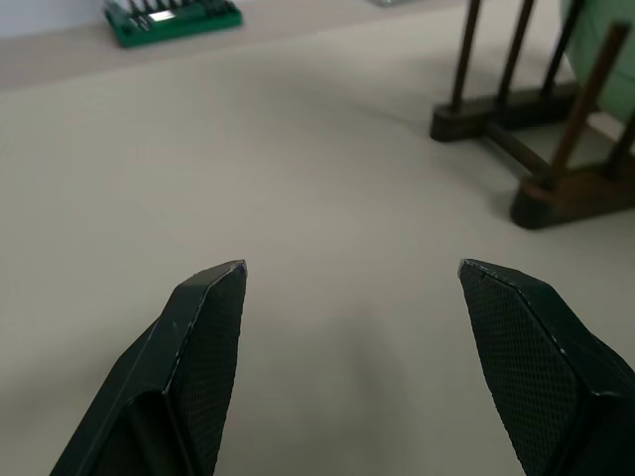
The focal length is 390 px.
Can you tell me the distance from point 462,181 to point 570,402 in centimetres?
18.4

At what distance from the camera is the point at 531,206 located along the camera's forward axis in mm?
193

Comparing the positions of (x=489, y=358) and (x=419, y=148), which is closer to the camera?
(x=489, y=358)

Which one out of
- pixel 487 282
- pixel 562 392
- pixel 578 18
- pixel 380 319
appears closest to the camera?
pixel 562 392

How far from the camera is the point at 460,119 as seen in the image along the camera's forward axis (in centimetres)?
25.5

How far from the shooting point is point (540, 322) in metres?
0.068

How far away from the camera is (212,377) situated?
0.238 feet

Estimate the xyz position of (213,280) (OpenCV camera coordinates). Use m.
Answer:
(-0.021, 0.008, 0.081)

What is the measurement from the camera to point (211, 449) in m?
0.070

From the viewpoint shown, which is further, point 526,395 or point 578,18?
point 578,18

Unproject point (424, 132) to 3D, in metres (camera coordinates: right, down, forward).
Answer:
(0.074, -0.075, 0.271)

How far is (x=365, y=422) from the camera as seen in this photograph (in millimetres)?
116

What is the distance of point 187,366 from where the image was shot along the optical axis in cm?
6.3

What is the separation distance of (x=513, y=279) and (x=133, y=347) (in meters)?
0.073

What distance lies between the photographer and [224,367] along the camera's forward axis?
80 millimetres

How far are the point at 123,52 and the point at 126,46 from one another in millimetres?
17

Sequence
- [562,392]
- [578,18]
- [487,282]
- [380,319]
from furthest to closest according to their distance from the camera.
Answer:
1. [578,18]
2. [380,319]
3. [487,282]
4. [562,392]

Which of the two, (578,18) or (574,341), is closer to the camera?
(574,341)

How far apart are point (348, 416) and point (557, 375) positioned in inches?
2.75

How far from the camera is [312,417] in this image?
11.6cm

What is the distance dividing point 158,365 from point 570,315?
0.070 metres

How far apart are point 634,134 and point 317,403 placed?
7.64 inches

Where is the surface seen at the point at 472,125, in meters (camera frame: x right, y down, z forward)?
(0.104, -0.077, 0.260)
